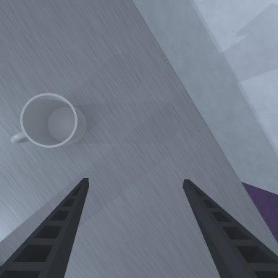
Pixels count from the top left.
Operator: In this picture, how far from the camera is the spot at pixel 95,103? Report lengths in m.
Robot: Approximately 0.312 metres
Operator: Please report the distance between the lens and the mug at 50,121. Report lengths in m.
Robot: Approximately 0.292 metres
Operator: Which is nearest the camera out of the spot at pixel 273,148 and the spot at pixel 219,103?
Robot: The spot at pixel 273,148
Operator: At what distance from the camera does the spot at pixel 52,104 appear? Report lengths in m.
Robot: Approximately 0.259 metres
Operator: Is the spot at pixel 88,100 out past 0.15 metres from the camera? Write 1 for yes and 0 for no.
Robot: 1
